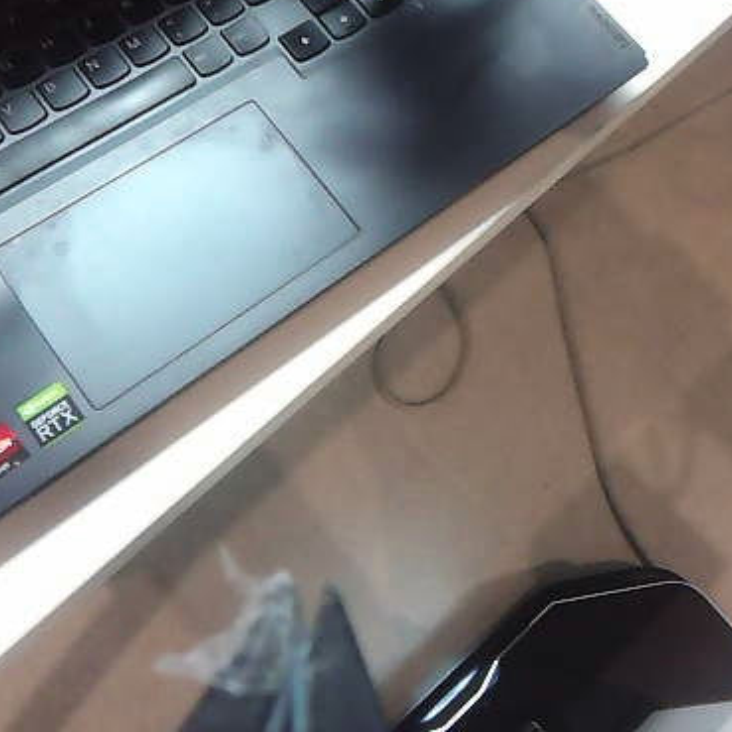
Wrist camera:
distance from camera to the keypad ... 14.9 inches
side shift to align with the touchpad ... 3.0 inches left
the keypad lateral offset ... 5.5 inches left
